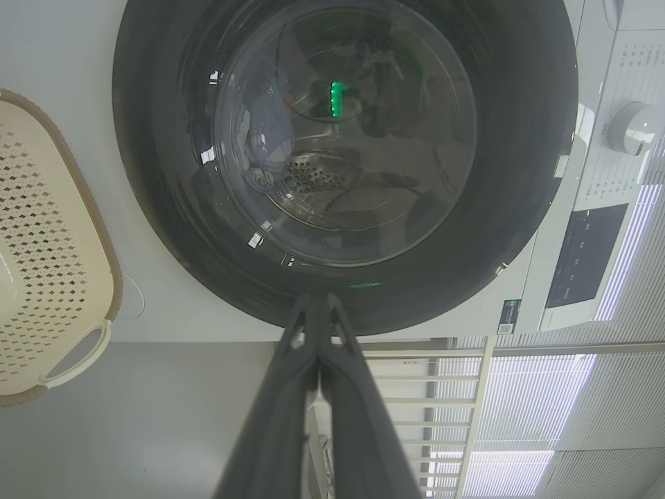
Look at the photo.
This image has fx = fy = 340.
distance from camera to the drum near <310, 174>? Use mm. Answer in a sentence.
The depth is 428 millimetres.
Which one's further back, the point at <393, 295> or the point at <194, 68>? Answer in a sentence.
My answer is the point at <393, 295>.
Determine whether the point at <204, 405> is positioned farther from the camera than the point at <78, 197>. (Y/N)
Y.
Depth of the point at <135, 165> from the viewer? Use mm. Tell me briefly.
385 millimetres, roughly.
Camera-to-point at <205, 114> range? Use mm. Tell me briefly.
Looks like 383 millimetres.
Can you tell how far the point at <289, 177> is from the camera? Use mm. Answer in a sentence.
It's roughly 432 millimetres from the lens.
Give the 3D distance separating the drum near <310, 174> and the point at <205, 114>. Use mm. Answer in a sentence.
My estimate is 138 millimetres.
